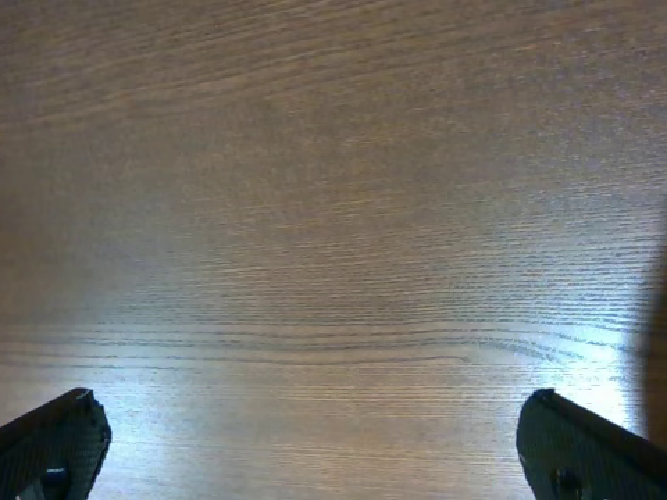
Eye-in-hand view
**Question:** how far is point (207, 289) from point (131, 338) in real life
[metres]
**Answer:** 0.077 metres.

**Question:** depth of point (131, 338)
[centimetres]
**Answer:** 31.7 centimetres.

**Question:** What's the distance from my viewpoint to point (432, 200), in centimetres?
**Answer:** 24.9 centimetres.

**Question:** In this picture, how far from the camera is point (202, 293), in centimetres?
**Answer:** 29.5 centimetres.

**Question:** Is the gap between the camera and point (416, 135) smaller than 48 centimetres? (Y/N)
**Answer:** Y.

